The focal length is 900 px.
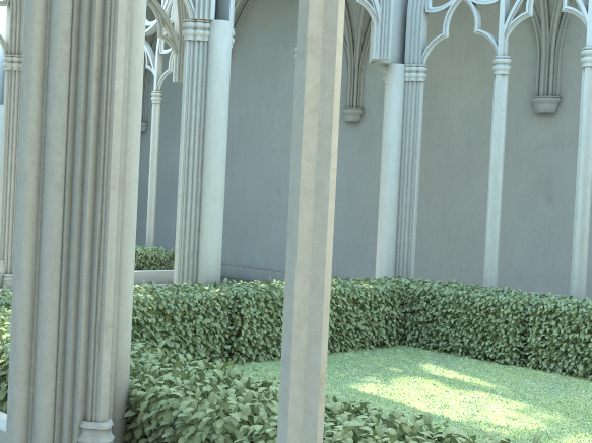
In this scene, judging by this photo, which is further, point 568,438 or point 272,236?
point 272,236

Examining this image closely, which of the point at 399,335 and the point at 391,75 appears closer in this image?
the point at 399,335

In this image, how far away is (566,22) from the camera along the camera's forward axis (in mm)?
16448

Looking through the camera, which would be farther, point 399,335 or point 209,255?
point 399,335

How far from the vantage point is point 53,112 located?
4.28m

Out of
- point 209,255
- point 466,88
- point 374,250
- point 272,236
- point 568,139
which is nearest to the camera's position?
point 209,255

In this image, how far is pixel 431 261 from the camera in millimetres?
18425

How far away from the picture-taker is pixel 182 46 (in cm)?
1642

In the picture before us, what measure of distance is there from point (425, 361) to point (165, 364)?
6150mm

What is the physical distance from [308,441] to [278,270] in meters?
18.2

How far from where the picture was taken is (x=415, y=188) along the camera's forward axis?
44.4 feet

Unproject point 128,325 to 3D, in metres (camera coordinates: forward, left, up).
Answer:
(4.65, 0.87, -0.55)

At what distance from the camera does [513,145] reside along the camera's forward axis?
1717cm

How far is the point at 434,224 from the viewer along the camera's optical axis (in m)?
18.4

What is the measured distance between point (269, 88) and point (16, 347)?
18.0m

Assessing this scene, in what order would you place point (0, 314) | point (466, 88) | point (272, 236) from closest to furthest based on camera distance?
1. point (0, 314)
2. point (466, 88)
3. point (272, 236)

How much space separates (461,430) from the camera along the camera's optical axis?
4.11m

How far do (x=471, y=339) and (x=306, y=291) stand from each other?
877cm

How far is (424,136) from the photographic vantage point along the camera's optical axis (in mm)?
18595

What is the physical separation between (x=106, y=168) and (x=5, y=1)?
35.6 ft

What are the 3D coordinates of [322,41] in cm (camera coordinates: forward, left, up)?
(329, -9, 66)

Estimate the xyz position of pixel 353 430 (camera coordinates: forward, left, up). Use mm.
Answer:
(4145, -262, -956)

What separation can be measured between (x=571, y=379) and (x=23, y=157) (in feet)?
25.8
